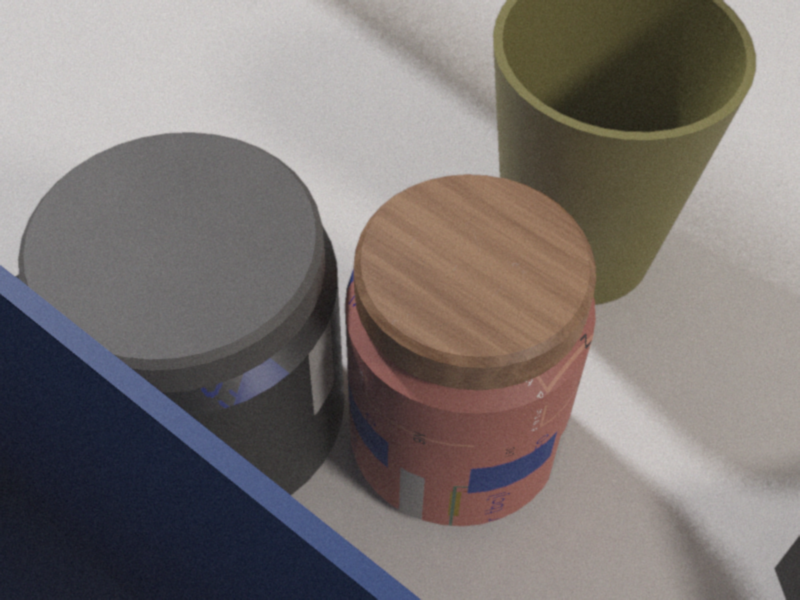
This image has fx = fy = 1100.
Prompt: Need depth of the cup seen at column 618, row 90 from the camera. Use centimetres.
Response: Close to 39.5 centimeters.

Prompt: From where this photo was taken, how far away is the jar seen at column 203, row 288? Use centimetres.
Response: It's about 29.0 centimeters away.

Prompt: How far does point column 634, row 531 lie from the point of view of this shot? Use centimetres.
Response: 35.3 centimeters or so.

